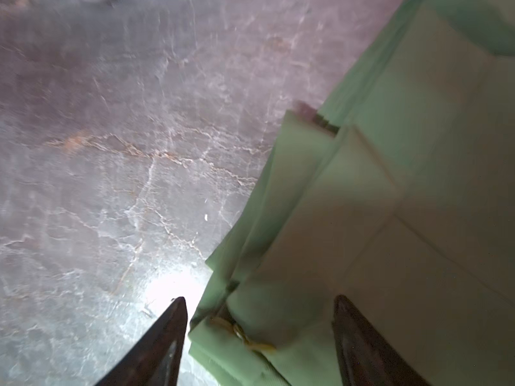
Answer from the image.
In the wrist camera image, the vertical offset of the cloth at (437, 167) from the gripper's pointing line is 5 cm up.
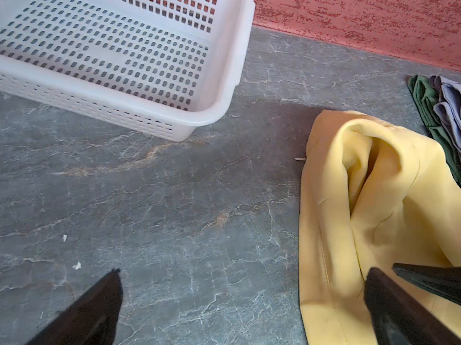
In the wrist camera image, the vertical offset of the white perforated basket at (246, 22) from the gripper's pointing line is 8 cm up.
